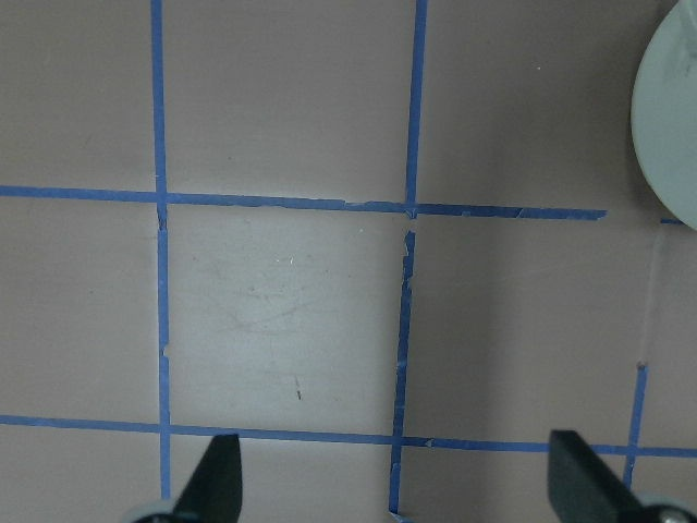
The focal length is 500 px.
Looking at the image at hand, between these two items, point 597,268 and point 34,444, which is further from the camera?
point 34,444

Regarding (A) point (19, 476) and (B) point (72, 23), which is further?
(A) point (19, 476)

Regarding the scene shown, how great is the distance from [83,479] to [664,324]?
2.033 feet

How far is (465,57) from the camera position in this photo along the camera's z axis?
456mm

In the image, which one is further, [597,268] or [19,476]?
[19,476]

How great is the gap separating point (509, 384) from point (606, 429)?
0.367ft

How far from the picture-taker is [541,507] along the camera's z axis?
528mm

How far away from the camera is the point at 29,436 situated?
0.528m

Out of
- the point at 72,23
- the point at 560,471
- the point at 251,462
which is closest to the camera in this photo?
the point at 560,471

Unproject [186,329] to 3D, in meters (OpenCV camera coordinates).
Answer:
(-0.167, 0.069, 0.505)

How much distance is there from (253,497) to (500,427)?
27.0 centimetres

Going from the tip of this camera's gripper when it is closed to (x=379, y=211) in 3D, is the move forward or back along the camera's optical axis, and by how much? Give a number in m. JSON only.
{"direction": "forward", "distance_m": 0.320}

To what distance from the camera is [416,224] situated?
1.582ft

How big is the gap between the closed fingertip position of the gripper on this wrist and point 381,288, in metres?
0.334

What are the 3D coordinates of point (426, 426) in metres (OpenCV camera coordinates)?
(0.075, 0.170, 0.516)

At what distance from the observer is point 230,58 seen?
0.461 m

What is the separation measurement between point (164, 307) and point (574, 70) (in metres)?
0.448

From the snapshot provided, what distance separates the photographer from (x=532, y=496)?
0.526 m

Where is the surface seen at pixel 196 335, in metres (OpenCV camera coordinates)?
(-0.157, 0.075, 0.506)

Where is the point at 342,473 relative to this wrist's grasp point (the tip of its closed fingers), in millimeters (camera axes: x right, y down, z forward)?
(-23, 164, 367)

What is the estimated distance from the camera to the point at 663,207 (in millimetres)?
474

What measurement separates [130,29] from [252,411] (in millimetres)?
384

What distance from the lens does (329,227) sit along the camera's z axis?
484 mm

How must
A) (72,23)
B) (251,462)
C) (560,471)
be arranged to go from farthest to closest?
(251,462), (72,23), (560,471)

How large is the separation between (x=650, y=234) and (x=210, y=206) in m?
0.421

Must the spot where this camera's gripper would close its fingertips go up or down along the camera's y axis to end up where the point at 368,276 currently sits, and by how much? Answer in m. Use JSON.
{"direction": "up", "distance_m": 0.043}

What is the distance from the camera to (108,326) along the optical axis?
50.7cm
